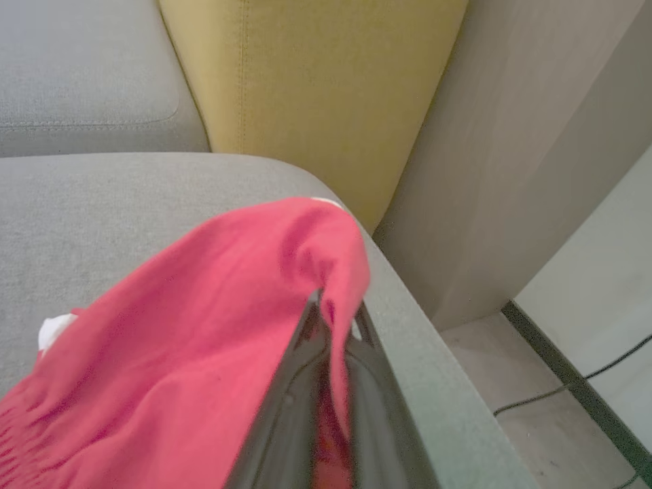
- Let me check the distance from pixel (121, 47) to the yellow back cushion at (302, 89).
(A) 0.374 meters (B) 0.099 meters (C) 0.051 meters (D) 0.193 meters
- A
- Taking 0.2 meters as the threshold, is pixel (73, 97) beyond it from the camera?
(A) No (B) Yes
- B
- How far from the camera would you say pixel (20, 182) is?
(A) 0.145 meters (B) 0.443 meters (C) 0.775 meters (D) 0.254 meters
- D
- What's the z-distance of pixel (121, 47) from the camera?
(A) 1.227 meters (B) 5.778 meters (C) 2.663 meters (D) 0.565 meters
- D
- Guess how far the yellow back cushion at (302, 89) is from the lens.
(A) 0.203 meters (B) 0.102 meters (C) 0.406 meters (D) 0.051 meters
- C
- What's the depth of pixel (462, 127) in this frame?
(A) 0.321 meters (B) 0.205 meters (C) 0.502 meters
- C
- Judging from the image, how far is pixel (90, 174) from pixel (12, 339)?
(A) 0.165 meters (B) 0.114 meters (C) 0.079 meters (D) 0.238 meters
- A
